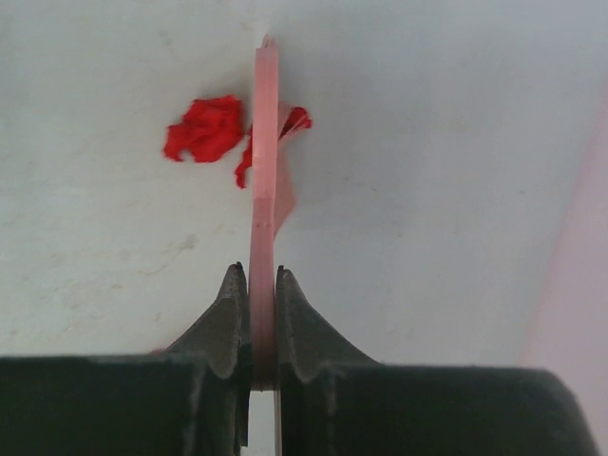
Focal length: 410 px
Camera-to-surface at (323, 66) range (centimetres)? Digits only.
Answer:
26.8
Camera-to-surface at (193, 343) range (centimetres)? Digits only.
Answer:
8.1
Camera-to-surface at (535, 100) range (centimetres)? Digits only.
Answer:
38.9
